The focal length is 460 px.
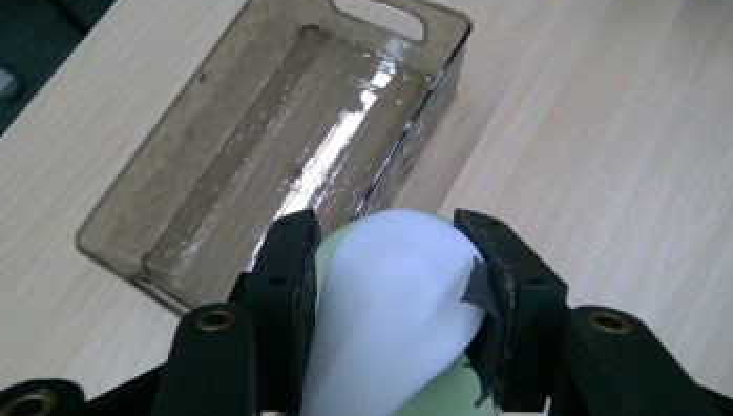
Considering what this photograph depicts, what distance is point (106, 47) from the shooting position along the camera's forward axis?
1.390 ft

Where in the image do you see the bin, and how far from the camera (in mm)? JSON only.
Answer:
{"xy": [288, 131], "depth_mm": 378}

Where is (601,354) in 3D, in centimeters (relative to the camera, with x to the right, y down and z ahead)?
(3.2, 2.0, 6.3)

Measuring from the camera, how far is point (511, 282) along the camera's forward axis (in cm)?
7.9

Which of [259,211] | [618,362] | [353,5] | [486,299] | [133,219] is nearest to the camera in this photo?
[618,362]

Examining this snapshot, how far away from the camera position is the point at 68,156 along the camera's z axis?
0.388m

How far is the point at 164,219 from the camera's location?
352 mm

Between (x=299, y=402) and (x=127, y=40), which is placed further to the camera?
(x=127, y=40)

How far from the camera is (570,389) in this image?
0.235 ft

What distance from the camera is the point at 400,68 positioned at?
0.389 meters

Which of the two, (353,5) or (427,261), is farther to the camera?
(353,5)

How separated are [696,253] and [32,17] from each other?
1588 millimetres

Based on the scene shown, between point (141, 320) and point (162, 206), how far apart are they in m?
0.088

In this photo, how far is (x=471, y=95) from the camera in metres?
0.376

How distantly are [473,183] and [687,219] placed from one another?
0.490 ft

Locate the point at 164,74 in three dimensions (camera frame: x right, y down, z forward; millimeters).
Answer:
(-183, -121, 408)

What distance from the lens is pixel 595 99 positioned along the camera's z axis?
367mm

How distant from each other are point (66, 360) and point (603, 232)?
0.410m
